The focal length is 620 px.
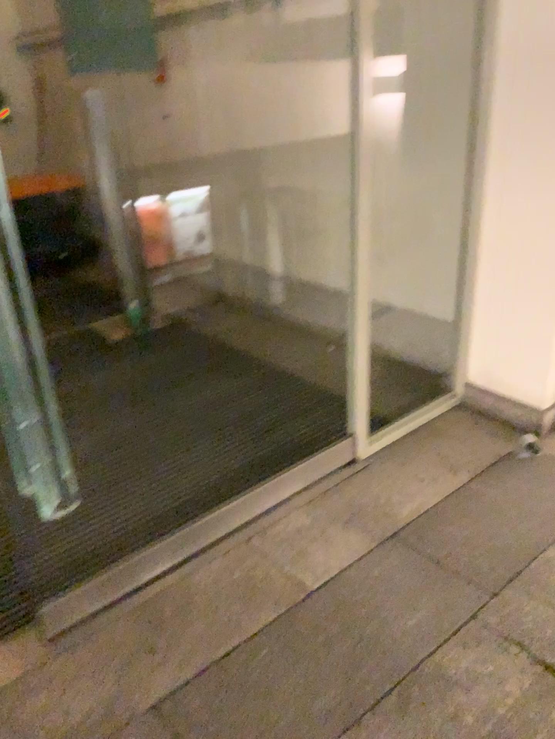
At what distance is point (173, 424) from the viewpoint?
272 centimetres

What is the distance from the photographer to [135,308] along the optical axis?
147 inches

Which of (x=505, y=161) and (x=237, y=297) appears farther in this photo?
(x=237, y=297)

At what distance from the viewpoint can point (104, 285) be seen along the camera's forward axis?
460 centimetres

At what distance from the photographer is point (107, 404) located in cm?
291

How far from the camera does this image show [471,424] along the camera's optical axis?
2.60 meters

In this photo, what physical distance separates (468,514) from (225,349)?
5.78 feet

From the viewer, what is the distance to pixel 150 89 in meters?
3.87

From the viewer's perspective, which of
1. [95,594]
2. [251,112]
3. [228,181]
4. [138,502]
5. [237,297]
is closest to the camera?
[95,594]

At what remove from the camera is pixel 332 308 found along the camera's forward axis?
3.45 metres

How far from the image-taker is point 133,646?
5.46ft

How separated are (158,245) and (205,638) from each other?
10.1 ft

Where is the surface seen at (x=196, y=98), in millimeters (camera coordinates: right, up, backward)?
(-471, 1558, -3660)

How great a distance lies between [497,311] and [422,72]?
107 centimetres

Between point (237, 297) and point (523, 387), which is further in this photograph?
point (237, 297)

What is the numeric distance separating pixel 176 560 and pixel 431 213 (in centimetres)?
181

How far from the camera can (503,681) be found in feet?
4.94

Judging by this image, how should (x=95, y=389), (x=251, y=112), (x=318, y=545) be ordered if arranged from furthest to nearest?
(x=251, y=112) → (x=95, y=389) → (x=318, y=545)

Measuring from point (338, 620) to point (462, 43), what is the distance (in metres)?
2.22

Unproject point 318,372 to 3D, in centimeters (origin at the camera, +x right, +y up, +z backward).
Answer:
(21, -6, -311)

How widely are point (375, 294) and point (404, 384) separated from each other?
482mm

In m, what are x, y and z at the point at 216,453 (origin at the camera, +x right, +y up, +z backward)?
(-0.24, -0.37, -2.50)

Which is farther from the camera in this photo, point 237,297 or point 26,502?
point 237,297
